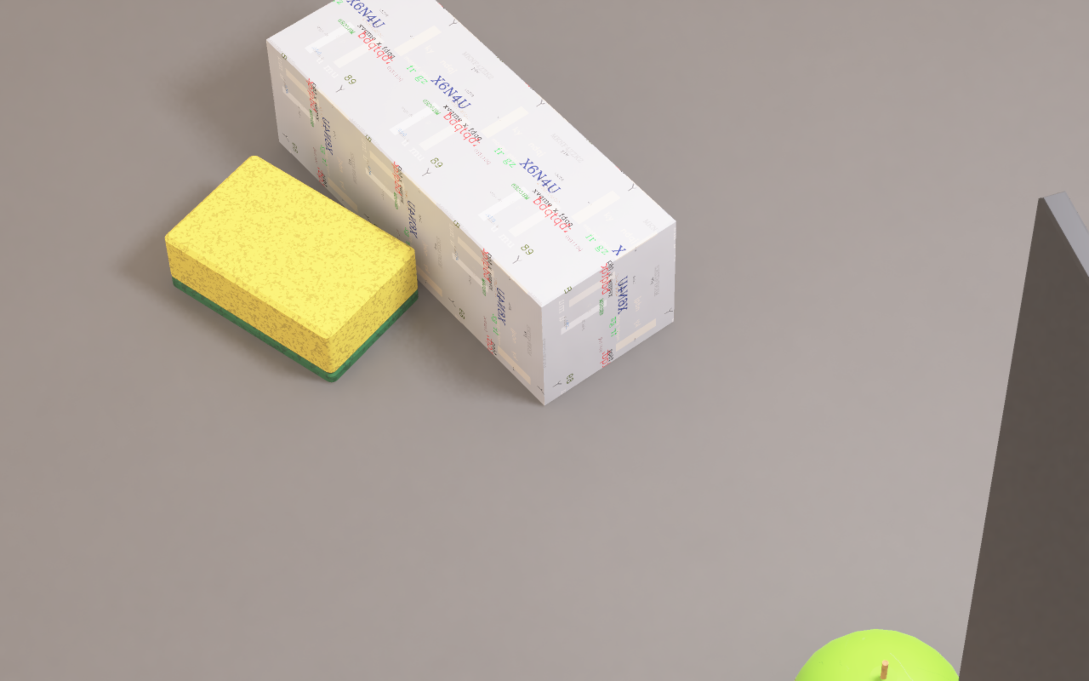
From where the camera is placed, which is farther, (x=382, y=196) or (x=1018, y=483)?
(x=382, y=196)

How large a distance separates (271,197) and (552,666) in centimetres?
25.6

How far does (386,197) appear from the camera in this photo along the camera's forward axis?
4.484 feet

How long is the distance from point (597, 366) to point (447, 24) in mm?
170

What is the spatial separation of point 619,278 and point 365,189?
5.34 inches

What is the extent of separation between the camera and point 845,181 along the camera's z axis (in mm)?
1419

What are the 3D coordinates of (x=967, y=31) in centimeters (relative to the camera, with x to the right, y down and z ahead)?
(20.1, -14.6, 147.5)

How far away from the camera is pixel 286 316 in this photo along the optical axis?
133.7cm

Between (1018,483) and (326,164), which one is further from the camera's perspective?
(326,164)

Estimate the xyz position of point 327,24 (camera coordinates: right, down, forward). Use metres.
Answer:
(-0.097, -0.141, 1.389)

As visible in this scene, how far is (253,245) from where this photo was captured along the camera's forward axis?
4.455ft

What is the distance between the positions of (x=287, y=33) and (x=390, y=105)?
0.210 ft

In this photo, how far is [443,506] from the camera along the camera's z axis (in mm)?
1314

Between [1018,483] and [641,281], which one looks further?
[641,281]

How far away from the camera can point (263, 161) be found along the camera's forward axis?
1.388 meters

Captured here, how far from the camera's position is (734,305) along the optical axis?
1377mm

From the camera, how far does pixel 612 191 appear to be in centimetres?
132.6
